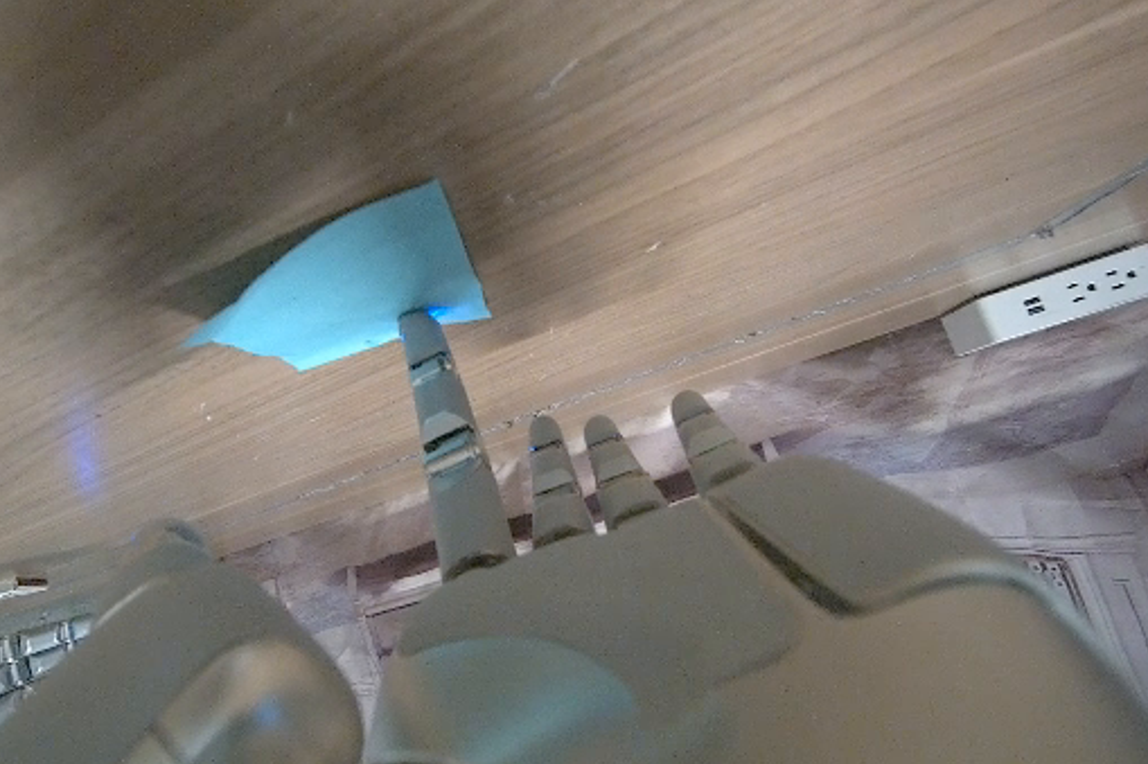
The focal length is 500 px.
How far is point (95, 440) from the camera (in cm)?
20.1
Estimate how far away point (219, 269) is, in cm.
12.0
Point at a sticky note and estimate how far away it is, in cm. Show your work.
Location: (343, 285)
Endpoints: (207, 344), (465, 247)
Apparent span = √((465 − 207)² + (344 − 247)²) = 276 px
Physical span ≈ 8.2 cm
Distance from the camera = focal length × physical span ÷ apparent span = 500 × 8.2 ÷ 276 = 14.9 cm
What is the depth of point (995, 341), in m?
0.519
